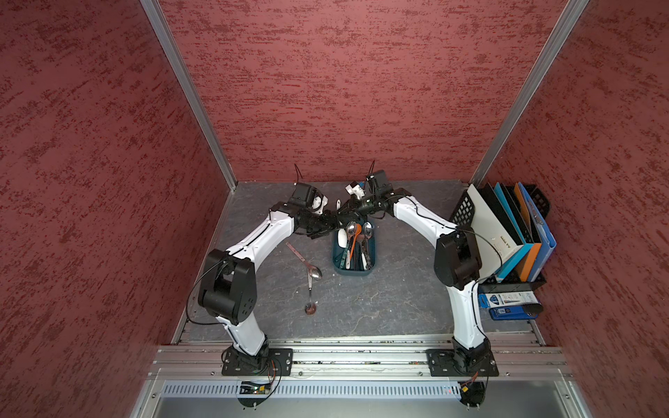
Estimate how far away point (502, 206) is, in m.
0.746
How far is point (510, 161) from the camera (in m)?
1.020
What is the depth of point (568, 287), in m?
0.753
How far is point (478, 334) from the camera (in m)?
0.640
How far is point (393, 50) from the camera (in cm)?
80.6
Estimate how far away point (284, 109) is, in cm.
96.2
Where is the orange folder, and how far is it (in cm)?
(525, 273), 81.4 cm
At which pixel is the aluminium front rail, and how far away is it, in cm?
(310, 363), 76.4 cm
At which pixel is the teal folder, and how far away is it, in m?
(506, 271), 0.785 m
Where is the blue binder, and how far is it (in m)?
(549, 243), 0.693 m
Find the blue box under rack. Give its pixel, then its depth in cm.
(502, 306), 84.8 cm
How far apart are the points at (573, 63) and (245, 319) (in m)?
1.109
